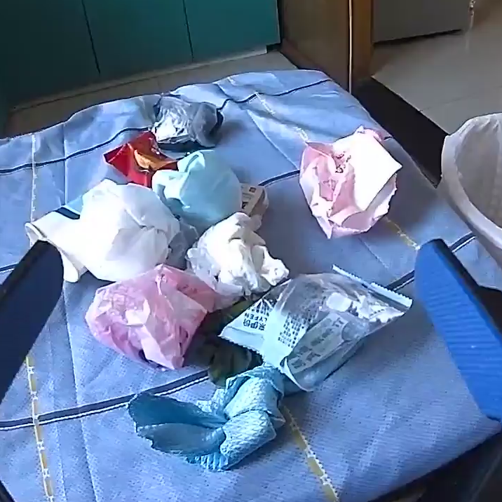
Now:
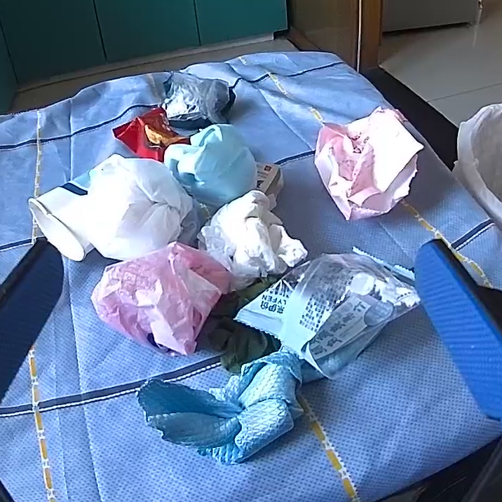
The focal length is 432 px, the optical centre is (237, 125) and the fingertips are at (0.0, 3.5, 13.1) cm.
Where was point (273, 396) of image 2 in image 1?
[255, 407]
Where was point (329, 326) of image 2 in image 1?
[309, 341]
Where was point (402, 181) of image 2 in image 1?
[382, 200]
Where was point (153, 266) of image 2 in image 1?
[140, 287]
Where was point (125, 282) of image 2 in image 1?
[115, 303]
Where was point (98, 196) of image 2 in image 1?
[90, 221]
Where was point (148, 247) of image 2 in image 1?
[137, 269]
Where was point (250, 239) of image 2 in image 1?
[234, 260]
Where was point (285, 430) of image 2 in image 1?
[267, 439]
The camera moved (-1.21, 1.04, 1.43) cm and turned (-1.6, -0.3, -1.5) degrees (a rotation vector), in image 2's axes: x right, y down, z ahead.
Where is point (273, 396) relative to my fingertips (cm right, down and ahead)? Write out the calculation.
Same point in image 1: (255, 407)
Lens distortion: too large to triangulate
Depth: about 19.7 cm
Right of the camera: about 2.0 cm
Down from the camera: about 14.5 cm
Offset = (right, down, depth) - fingertips = (2.0, 14.5, 19.7) - (0.0, 3.5, 13.1) = (2.0, 11.0, 6.6) cm
If I closed now, would that point be between the fingertips? no
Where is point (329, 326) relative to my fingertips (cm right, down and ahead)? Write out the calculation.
Same point in image 1: (309, 341)
Lens distortion: too large to triangulate
Depth: about 20.4 cm
Right of the camera: about 4.9 cm
Down from the camera: about 10.5 cm
Offset = (right, down, depth) - fingertips = (4.9, 10.5, 20.4) - (0.0, 3.5, 13.1) = (4.9, 7.0, 7.3) cm
If I closed now, would that point be between the fingertips? no
